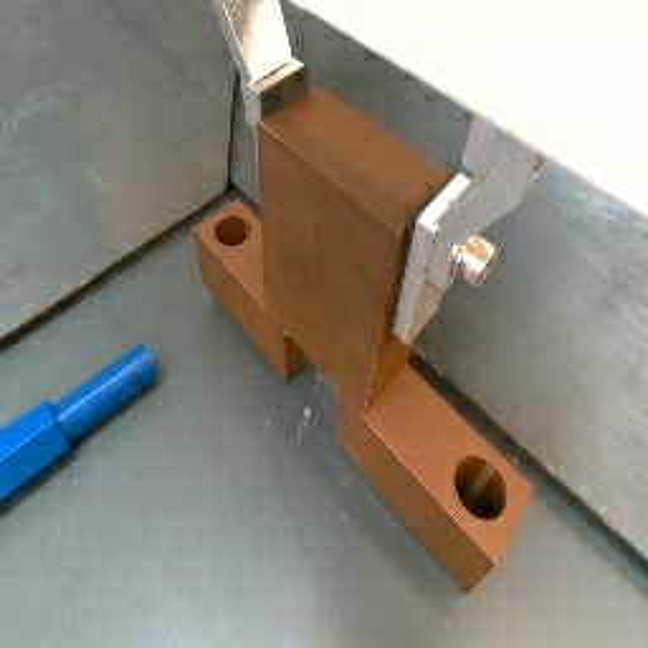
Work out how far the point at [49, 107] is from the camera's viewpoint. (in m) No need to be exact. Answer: I'd say 0.23 m.
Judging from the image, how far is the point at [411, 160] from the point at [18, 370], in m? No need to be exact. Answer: 0.22 m
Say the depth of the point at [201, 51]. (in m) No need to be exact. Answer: Maybe 0.27 m.
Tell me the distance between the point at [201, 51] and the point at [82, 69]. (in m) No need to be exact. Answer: Looks like 0.08 m.
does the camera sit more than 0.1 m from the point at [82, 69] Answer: yes
